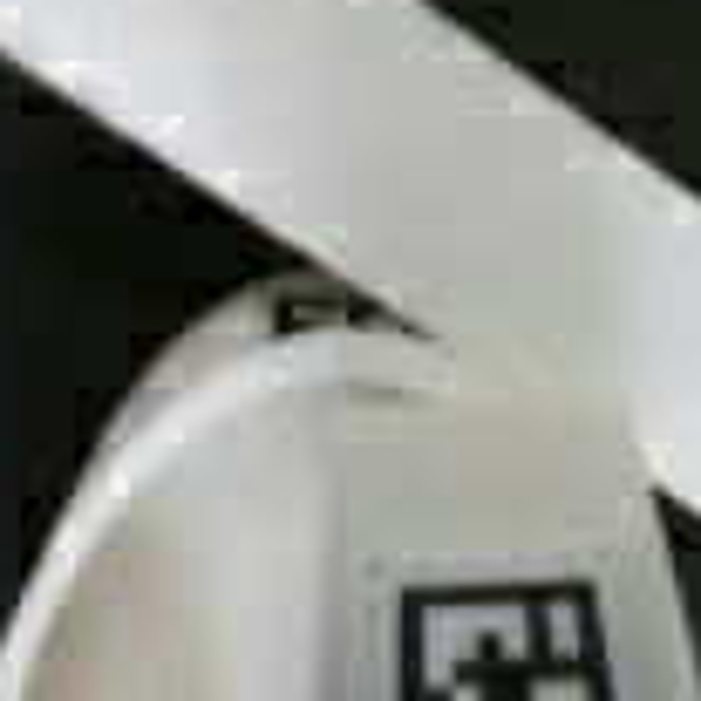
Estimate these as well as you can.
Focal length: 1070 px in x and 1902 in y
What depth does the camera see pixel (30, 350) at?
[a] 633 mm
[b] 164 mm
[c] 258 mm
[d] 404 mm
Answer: [b]
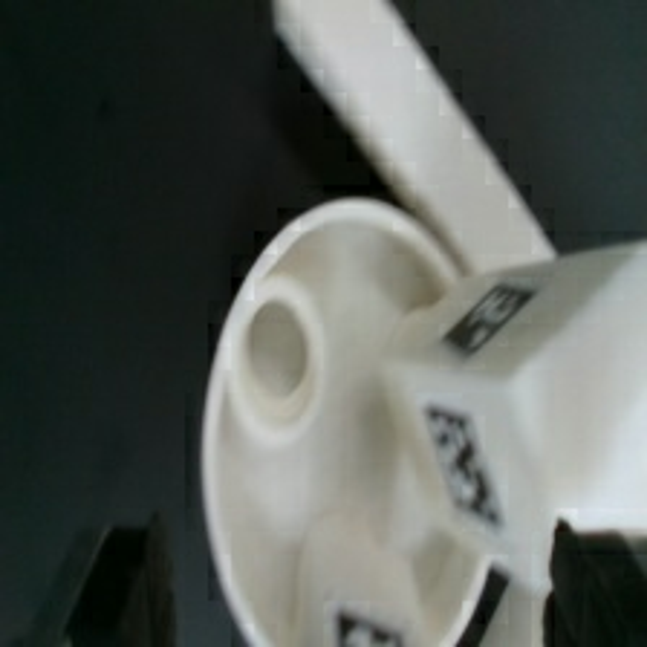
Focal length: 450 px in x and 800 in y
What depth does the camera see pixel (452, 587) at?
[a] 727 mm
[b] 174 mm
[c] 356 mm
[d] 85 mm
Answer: [b]
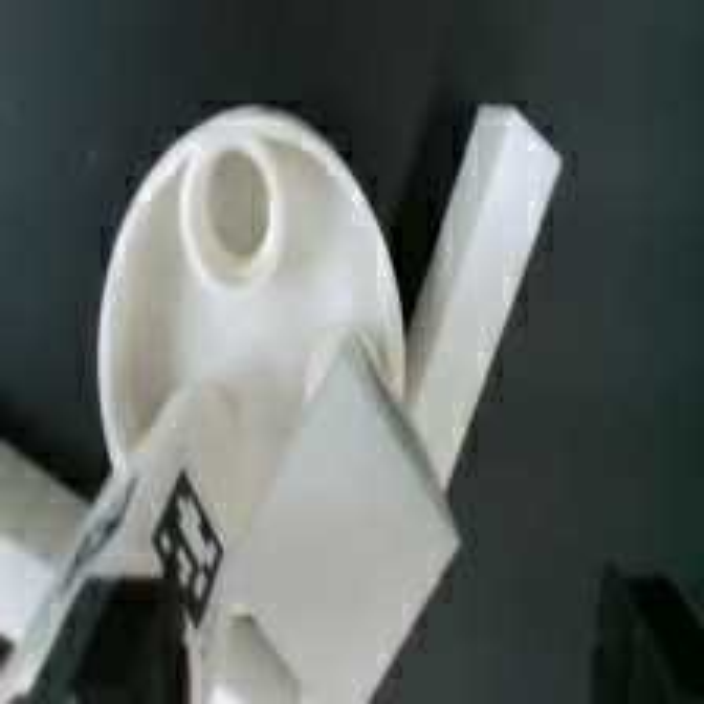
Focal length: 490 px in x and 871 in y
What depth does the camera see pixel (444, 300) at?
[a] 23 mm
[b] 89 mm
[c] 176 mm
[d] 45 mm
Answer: [c]
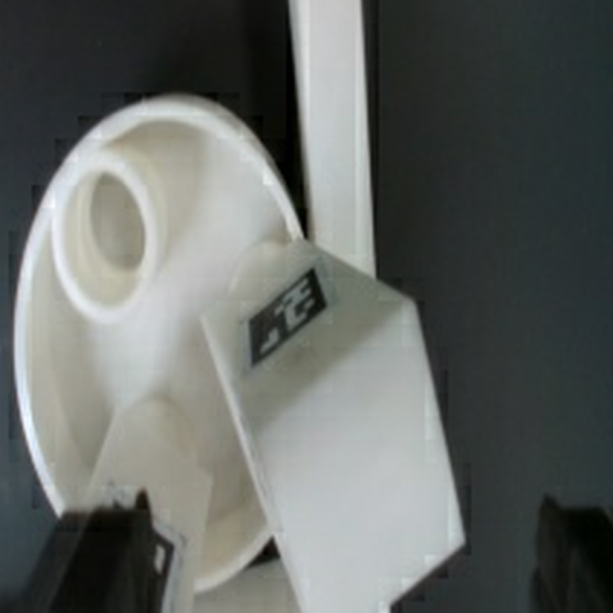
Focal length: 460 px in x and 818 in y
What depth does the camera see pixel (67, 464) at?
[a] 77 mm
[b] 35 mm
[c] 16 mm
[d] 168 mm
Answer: [d]
